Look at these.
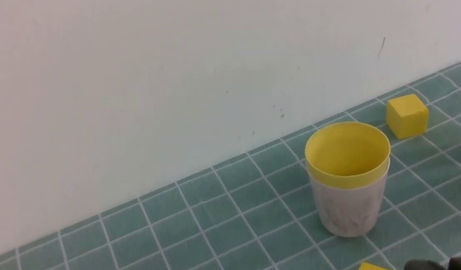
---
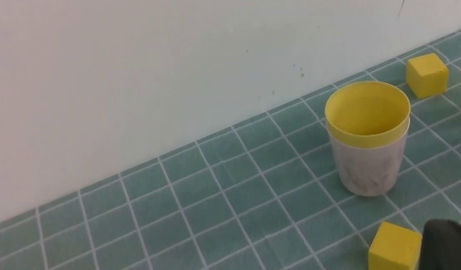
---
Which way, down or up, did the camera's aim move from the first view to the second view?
Down
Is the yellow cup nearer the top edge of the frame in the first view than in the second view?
No
